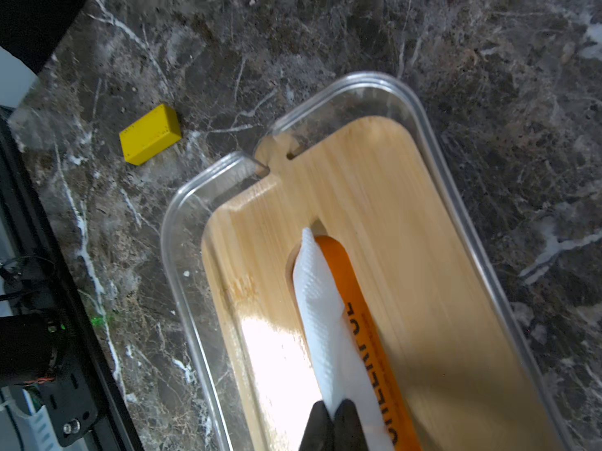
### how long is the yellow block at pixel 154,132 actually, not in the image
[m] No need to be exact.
About 0.06 metres.

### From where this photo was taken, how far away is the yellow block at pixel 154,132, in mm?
About 252 millimetres from the camera.

